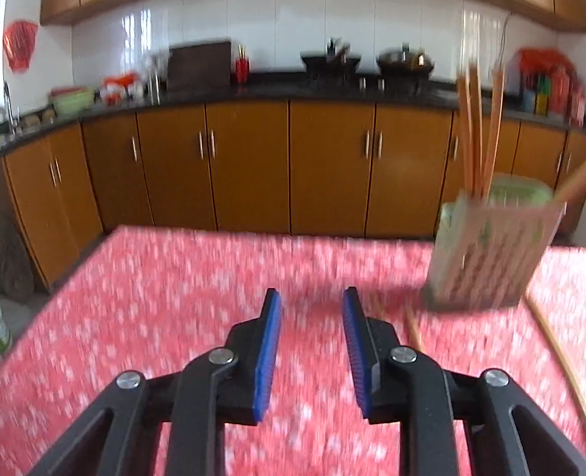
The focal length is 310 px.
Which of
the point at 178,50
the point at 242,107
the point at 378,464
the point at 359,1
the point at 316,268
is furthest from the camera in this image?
the point at 178,50

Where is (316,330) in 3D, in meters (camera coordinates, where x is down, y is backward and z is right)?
(0.095, -0.306, 0.023)

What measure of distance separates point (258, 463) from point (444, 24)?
2176 millimetres

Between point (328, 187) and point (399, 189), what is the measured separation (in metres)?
0.354

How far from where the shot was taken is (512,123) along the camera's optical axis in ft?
3.918

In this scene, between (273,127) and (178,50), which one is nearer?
(273,127)

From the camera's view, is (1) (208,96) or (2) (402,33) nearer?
(1) (208,96)

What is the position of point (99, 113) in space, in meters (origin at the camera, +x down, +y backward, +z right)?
(-0.634, -1.303, -1.033)

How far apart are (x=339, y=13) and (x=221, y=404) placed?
1.989m

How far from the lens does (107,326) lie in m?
0.294

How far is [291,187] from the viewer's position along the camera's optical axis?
146.6 cm

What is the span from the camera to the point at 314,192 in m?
1.473

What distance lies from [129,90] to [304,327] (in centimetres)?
203.2

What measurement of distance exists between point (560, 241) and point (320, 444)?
2.225 metres

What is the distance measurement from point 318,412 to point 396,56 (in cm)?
159.8

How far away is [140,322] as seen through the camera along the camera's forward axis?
1.002 feet

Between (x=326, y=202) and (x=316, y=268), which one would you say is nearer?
(x=316, y=268)

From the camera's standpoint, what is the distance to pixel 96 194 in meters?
1.549

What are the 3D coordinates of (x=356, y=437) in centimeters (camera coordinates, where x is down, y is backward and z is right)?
(15.7, -20.2, 4.7)

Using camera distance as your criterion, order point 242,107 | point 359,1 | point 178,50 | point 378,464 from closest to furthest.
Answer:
point 378,464, point 242,107, point 359,1, point 178,50

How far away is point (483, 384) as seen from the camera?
0.063 m

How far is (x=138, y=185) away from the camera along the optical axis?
150.3cm

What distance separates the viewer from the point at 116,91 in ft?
5.238
